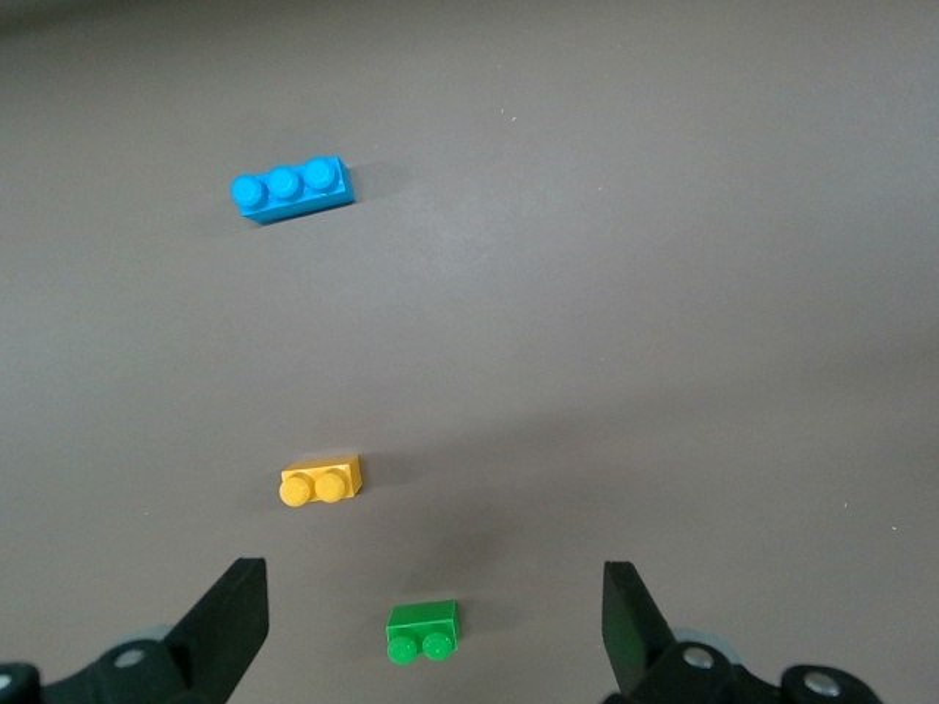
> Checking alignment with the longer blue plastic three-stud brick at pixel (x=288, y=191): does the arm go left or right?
left
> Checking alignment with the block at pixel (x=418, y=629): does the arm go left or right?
left
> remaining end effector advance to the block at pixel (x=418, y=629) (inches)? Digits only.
12.9
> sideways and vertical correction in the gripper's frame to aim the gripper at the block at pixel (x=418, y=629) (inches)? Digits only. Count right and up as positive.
[-1.6, -8.4]
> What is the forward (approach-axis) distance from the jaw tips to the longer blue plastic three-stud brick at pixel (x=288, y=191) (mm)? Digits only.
330
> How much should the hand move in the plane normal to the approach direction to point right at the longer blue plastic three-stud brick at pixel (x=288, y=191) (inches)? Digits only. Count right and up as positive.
[-5.8, 6.9]
